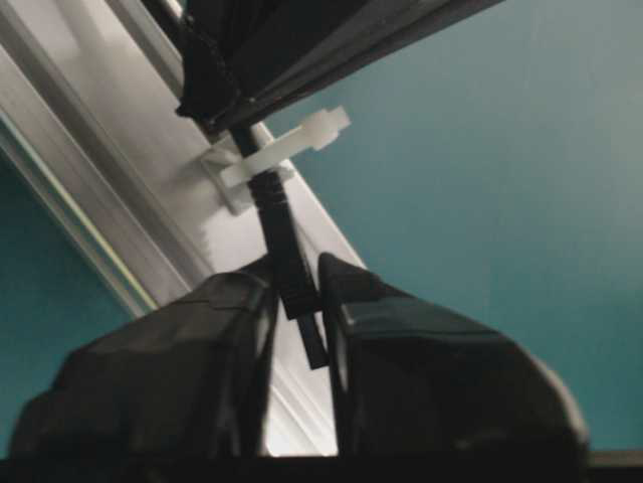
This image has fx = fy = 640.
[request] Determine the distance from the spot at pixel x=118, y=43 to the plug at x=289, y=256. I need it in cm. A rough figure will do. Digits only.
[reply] 7
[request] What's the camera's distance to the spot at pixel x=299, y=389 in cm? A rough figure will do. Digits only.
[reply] 18
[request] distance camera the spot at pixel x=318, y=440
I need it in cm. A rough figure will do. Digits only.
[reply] 18
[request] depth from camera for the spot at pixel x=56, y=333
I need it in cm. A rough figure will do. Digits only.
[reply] 17
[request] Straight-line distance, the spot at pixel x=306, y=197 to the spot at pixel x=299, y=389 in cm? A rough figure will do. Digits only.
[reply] 5
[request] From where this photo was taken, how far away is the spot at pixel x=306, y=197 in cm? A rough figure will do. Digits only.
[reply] 19
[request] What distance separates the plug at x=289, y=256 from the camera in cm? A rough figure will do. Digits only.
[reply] 16
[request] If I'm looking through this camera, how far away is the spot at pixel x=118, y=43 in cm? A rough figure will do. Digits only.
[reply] 17
